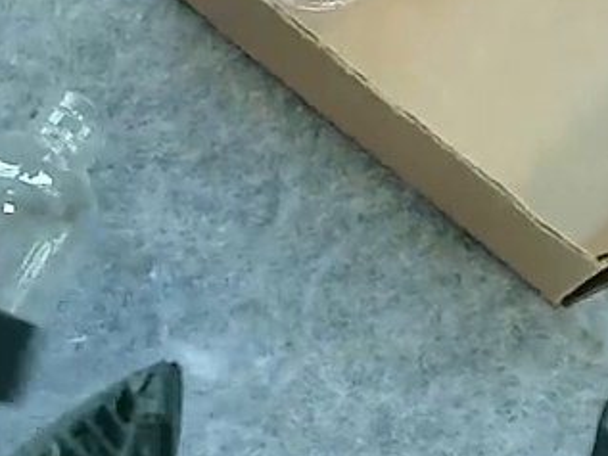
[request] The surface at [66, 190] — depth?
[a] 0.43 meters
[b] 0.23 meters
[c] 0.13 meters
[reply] [b] 0.23 meters
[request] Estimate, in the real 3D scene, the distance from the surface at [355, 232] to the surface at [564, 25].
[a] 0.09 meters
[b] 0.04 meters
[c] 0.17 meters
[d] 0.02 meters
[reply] [a] 0.09 meters
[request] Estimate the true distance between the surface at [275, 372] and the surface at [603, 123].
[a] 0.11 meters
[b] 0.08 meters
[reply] [a] 0.11 meters
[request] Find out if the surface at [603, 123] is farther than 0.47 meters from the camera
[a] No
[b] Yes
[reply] [a] No
